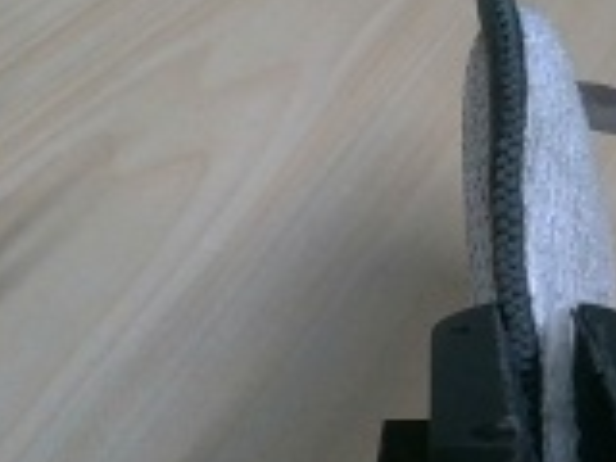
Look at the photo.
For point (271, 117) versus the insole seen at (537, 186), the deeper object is point (271, 117).
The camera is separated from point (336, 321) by 7.8 in.
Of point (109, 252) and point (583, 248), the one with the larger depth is point (109, 252).
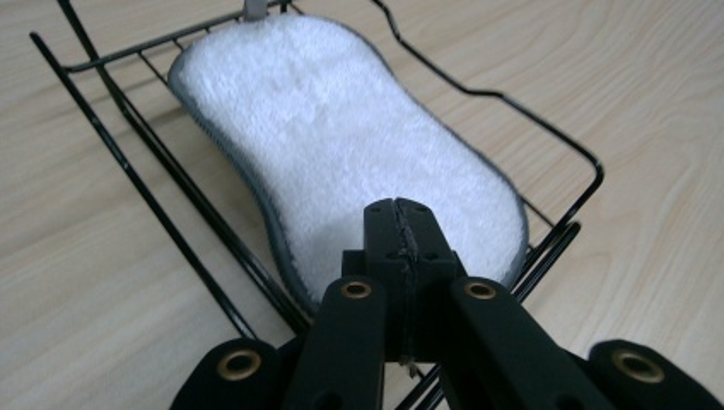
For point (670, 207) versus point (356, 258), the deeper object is point (670, 207).
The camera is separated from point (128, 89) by 8.0 in.
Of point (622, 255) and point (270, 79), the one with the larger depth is point (622, 255).
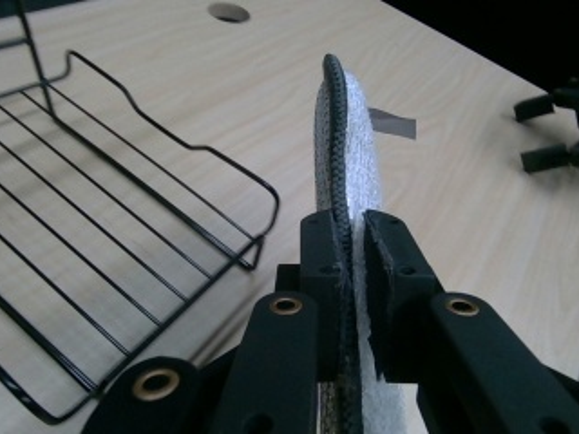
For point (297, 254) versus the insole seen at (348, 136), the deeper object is point (297, 254).
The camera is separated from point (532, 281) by 12.0 in.
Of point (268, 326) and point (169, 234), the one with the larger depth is point (169, 234).
